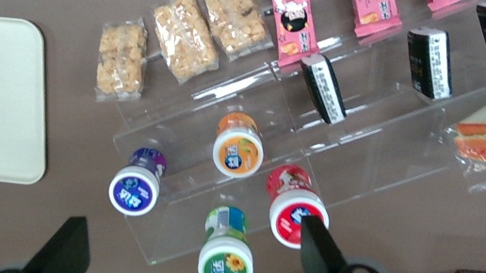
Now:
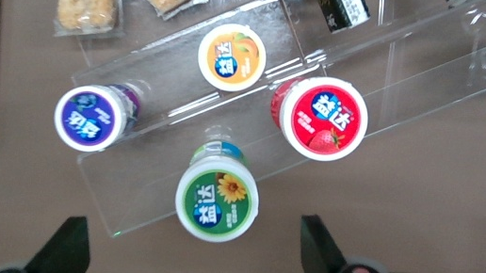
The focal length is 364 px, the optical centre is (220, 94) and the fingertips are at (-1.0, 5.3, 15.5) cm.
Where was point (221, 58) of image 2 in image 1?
[230, 156]
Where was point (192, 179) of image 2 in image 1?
[209, 256]
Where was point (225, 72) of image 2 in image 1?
[232, 166]
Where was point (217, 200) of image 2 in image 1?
[225, 269]
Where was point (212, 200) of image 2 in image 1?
[222, 270]
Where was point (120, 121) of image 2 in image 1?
[155, 195]
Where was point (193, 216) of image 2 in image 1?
out of view
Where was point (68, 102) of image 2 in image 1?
[118, 182]
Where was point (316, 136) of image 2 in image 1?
[293, 233]
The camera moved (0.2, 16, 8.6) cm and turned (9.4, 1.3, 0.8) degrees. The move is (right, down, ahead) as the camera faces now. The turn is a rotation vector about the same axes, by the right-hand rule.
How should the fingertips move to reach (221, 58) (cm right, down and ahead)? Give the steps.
Same point in image 1: (230, 156)
Lens distortion: small
Without the rotation = (230, 156) rotated by (-9.4, -1.3, -0.8) degrees = (223, 220)
Shift in y = 220 - 58 = 162 px
Pixels from centre = 220 - 94 = 126 px
Depth = (focal length · move down - pixels from centre · move ahead) / shift = (364 · 16 - 126 · 8.6) / 162 = (5824 - 1083.6) / 162 = 4740.4 / 162 = 29.3 cm
Right of the camera = (x - centre x) · depth / focal length = (221 - 220) · 29.3 / 364 = 0.1 cm
Down from the camera = (y - centre y) · depth / focal length = (58 - 94) · 29.3 / 364 = -2.9 cm
Offset = (right, down, depth) - fingertips = (0.1, -2.9, 29.3) - (-1.0, 5.3, 15.5) = (1.1, -8.2, 13.8) cm
Would closing now pinch that exact spot? no
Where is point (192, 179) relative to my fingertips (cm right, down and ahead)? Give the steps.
Same point in image 1: (209, 256)
Lens distortion: small
Without the rotation = (209, 256) rotated by (-9.4, -1.3, -0.8) degrees = (202, 334)
Shift in y = 334 - 179 = 155 px
Pixels from centre = 334 - 94 = 240 px
Depth = (focal length · move down - pixels from centre · move ahead) / shift = (364 · 16 - 240 · 8.6) / 155 = (5824 - 2064) / 155 = 3760 / 155 = 24.3 cm
Right of the camera = (x - centre x) · depth / focal length = (192 - 220) · 24.3 / 364 = -1.9 cm
Down from the camera = (y - centre y) · depth / focal length = (179 - 94) · 24.3 / 364 = 5.7 cm
Offset = (right, down, depth) - fingertips = (-1.9, 5.7, 24.3) - (-1.0, 5.3, 15.5) = (-0.9, 0.4, 8.8) cm
Would closing now pinch that exact spot? no
